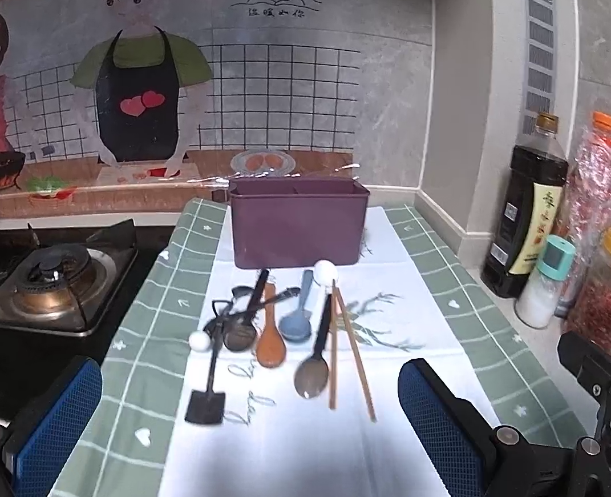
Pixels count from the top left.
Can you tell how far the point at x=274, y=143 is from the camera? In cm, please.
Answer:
approximately 61.8 cm
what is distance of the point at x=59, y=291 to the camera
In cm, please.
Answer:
approximately 35.3 cm
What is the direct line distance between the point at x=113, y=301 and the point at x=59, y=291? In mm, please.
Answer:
approximately 73 mm
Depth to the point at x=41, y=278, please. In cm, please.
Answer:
approximately 35.9 cm
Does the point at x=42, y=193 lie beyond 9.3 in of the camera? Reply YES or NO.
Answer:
YES
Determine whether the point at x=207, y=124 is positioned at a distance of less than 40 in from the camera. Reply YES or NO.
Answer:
YES
